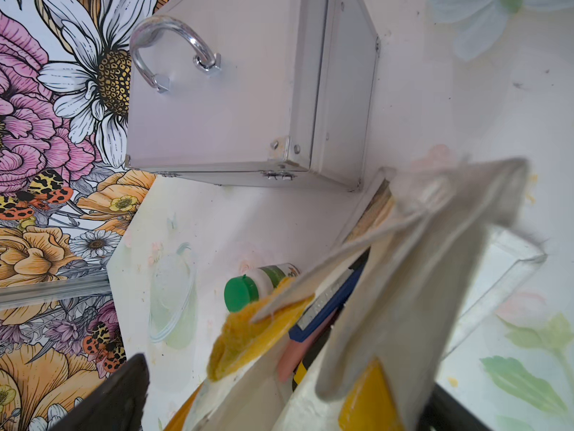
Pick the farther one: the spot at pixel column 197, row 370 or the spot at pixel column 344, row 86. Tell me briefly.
Farther: the spot at pixel column 197, row 370
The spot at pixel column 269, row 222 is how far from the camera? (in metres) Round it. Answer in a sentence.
It's roughly 0.37 m from the lens.
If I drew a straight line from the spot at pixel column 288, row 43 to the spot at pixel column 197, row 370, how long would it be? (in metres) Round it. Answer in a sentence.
That's roughly 0.51 m.
